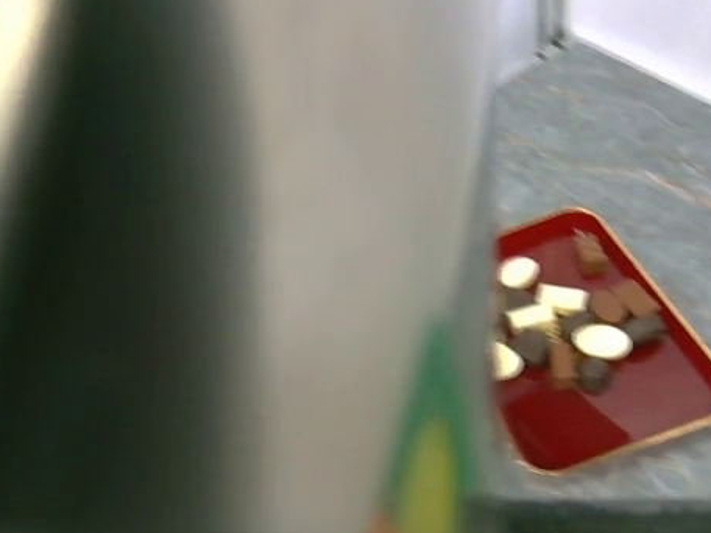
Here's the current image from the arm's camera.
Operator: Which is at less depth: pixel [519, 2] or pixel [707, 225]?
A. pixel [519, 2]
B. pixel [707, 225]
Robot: B
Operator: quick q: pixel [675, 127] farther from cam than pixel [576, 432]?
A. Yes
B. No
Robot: A
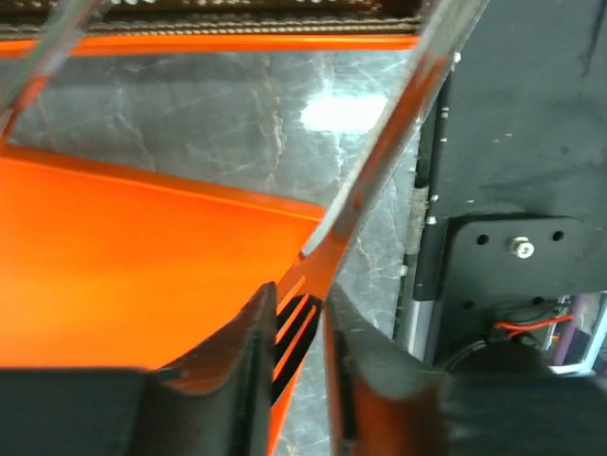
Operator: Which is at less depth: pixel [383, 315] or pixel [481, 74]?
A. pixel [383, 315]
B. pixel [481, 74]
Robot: B
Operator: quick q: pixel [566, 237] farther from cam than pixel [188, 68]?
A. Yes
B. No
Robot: A
